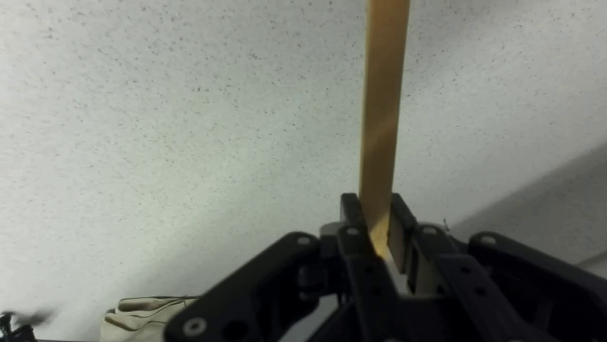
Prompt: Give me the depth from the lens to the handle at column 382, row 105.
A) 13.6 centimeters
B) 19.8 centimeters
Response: A

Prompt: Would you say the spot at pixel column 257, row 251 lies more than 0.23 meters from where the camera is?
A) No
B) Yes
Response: B

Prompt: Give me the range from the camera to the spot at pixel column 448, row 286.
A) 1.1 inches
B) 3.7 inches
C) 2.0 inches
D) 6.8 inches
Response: B

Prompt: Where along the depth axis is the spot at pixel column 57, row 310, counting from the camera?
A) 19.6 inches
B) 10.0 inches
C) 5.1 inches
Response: A

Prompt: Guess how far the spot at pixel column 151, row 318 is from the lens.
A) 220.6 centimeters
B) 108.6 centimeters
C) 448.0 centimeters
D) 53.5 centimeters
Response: D

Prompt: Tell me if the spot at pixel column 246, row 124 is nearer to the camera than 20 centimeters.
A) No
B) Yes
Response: A

